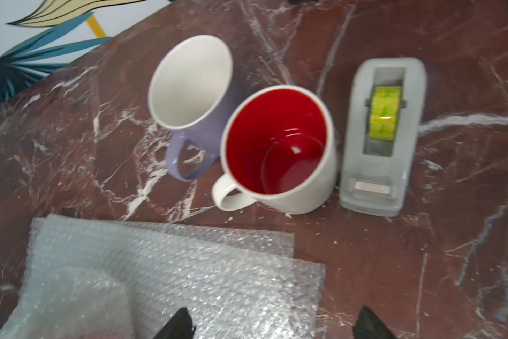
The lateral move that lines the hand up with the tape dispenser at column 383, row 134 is 84mm to the right.
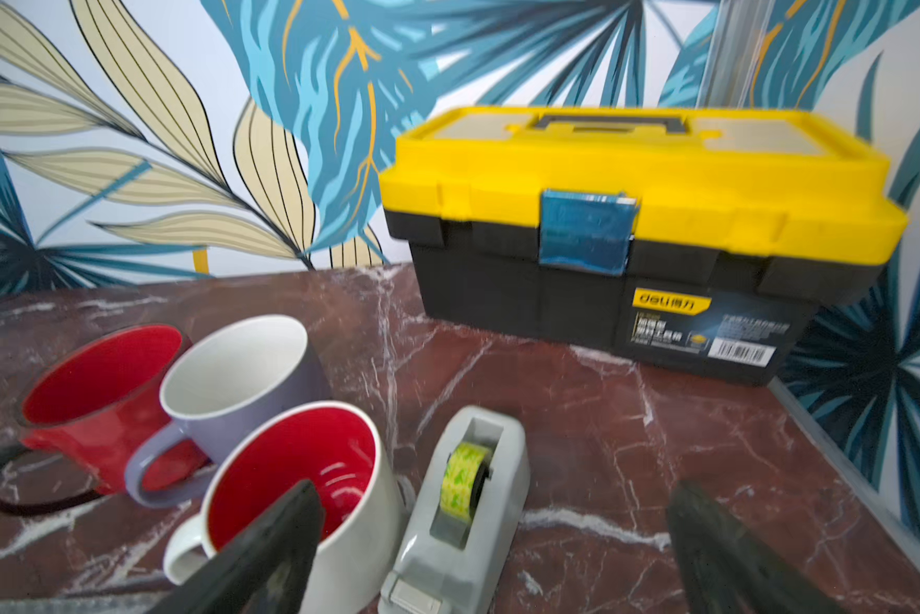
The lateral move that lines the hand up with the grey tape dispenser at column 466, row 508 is 15mm to the left.
